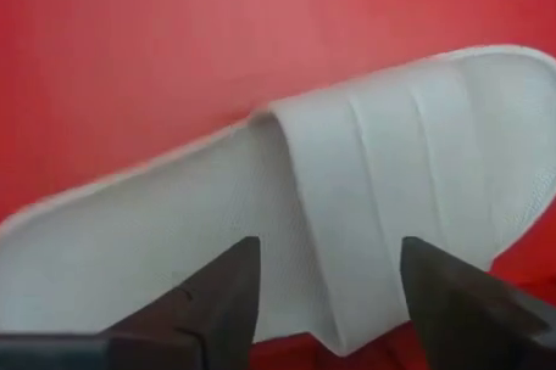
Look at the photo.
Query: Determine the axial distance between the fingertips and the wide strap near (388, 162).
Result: 44 mm
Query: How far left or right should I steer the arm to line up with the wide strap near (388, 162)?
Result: Right 26 mm
